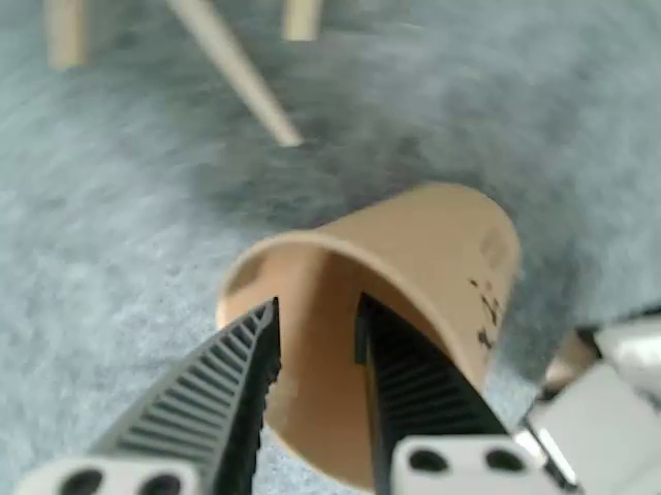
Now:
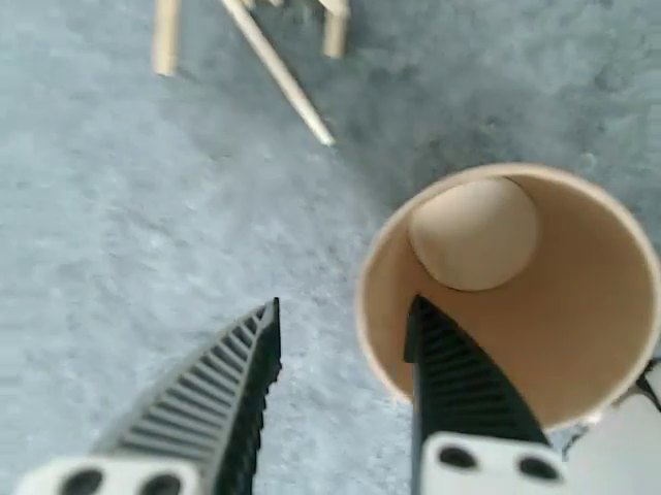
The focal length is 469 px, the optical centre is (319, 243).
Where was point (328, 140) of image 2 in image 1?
[296, 140]
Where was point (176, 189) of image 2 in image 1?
[95, 206]
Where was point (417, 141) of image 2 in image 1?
[396, 138]
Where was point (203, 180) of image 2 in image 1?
[133, 195]
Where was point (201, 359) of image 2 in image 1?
on the gripper
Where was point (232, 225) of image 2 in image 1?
[177, 243]
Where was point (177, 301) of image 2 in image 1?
[112, 327]
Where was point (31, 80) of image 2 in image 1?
out of view
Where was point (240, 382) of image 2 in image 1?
on the gripper
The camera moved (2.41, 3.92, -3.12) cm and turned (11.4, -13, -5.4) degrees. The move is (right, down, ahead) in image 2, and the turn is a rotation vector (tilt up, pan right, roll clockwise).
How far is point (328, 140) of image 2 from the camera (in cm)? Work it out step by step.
In image 1: (296, 140)
Lens distortion: small
Without the rotation = (296, 140) rotated by (-11.4, 13, 5.4) degrees = (408, 238)
Parallax in y = 238 − 140 = 98 px
Pixels from centre = 238 − 243 = -5 px
Depth = (focal length × move down − pixels from centre × move ahead) / parallax = (469 × 3.92 − (-5) × (-3.12)) / 98 = (1838.48 − 15.6) / 98 = 1822.88 / 98 = 18.6 cm
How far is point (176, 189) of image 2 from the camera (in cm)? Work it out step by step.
In image 1: (95, 206)
Lens distortion: small
Without the rotation = (95, 206) rotated by (-11.4, 13, 5.4) degrees = (215, 285)
Parallax in y = 285 − 189 = 96 px
Pixels from centre = 285 − 243 = 42 px
Depth = (focal length × move down − pixels from centre × move ahead) / parallax = (469 × 3.92 − 42 × (-3.12)) / 96 = (1838.48 − (-131.04)) / 96 = 1969.52 / 96 = 20.5 cm
